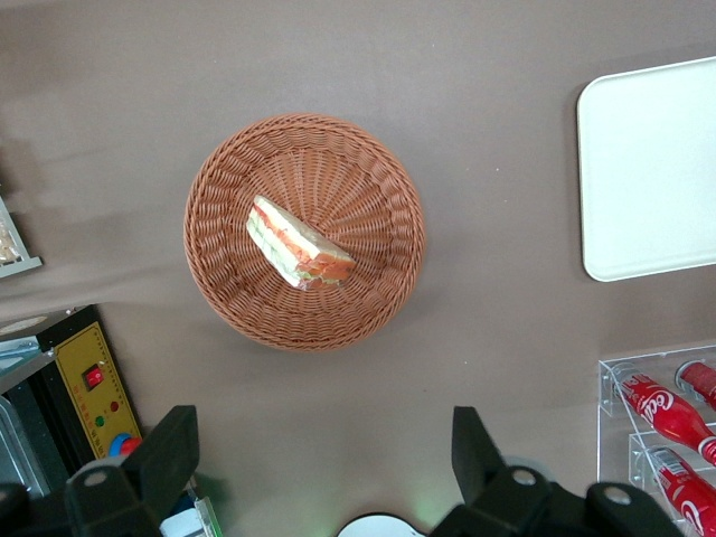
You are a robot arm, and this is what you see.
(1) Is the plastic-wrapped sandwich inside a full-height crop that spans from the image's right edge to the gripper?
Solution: No.
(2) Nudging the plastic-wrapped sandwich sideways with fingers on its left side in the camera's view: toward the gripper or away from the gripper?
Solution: Toward the gripper.
